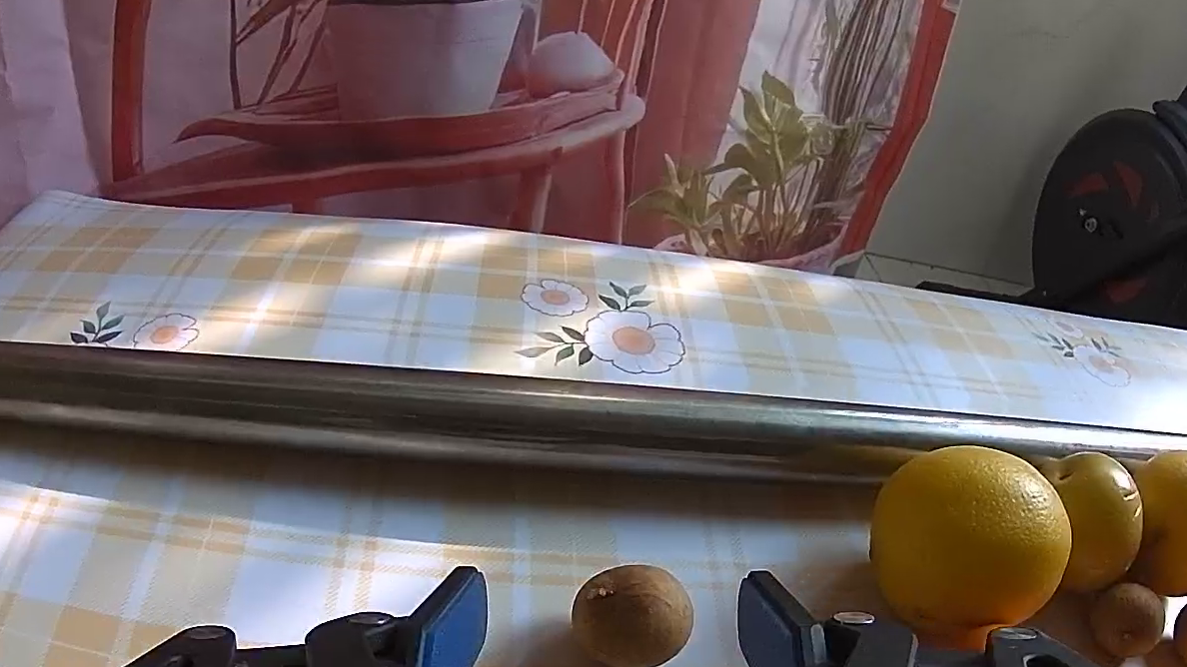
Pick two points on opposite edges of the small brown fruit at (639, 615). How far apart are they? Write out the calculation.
True size: about 2.9 cm
Edges: (572, 629), (692, 605)
Size in pixels = sqrt((692 - 572)^2 + (629 - 605)^2) = 122 px
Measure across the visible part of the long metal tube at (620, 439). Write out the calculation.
True size: about 2.4 cm
Edges: (618, 468), (624, 386)
Size in pixels = sqrt((624 - 618)^2 + (468 - 386)^2) = 82 px
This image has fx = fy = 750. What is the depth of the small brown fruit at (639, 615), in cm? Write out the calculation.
Distance from the camera = focal length * true size / size in pixels = 750 * 2.9 / 122 = 17.8 cm
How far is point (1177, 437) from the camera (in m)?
0.258
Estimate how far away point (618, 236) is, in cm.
68.8
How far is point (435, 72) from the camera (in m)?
0.456
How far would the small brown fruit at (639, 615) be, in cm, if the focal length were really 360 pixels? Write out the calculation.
Distance from the camera = focal length * true size / size in pixels = 360 * 2.9 / 122 = 8.6 cm
